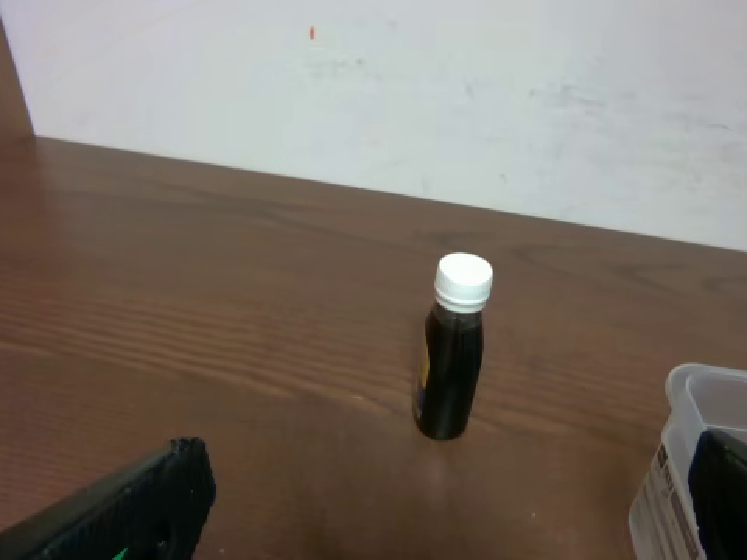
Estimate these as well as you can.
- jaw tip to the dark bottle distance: 18 centimeters
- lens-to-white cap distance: 26 centimeters
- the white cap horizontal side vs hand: right
